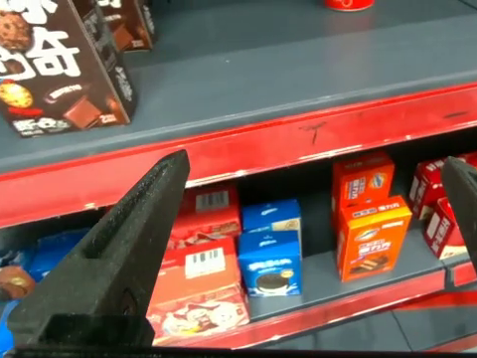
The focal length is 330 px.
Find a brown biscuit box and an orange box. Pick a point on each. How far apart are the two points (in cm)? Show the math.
Brown biscuit box: at (49, 74), depth ≈ 23.2 cm
Orange box: at (363, 174), depth ≈ 55.1 cm
Gap in the image plane ≈ 30.2 cm
Depth gap = 55.1 - 23.2 = 31.9 cm
Straight-line distance = sqrt(gap in the image plane^2 + depth gap^2) = sqrt(30.2^2 + 31.9^2) = 43.9 cm
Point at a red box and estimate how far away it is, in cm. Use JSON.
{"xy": [197, 307], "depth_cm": 45.7}
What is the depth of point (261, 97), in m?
0.281
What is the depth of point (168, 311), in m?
0.444
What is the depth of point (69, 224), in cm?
63.4
